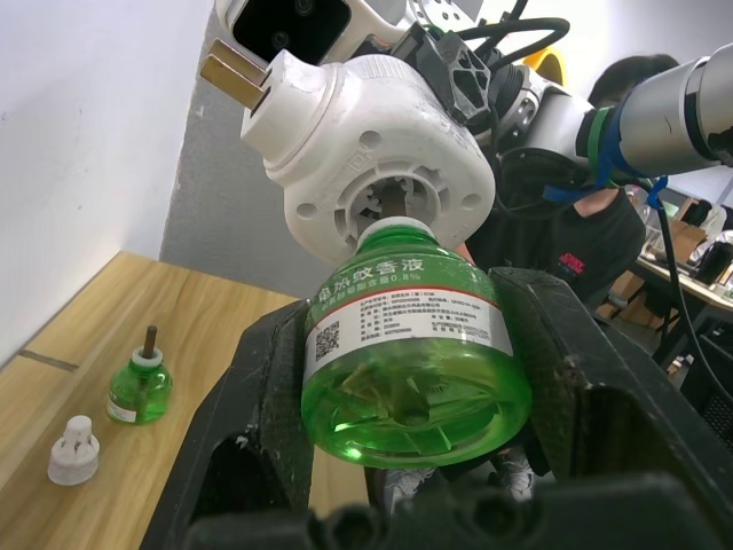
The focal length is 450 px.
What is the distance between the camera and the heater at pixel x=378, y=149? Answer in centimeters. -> ~11.5 cm
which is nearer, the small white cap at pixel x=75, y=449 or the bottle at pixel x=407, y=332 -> the bottle
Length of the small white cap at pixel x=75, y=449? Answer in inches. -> ~1.6 in
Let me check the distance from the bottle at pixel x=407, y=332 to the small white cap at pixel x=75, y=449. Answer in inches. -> ~10.7 in
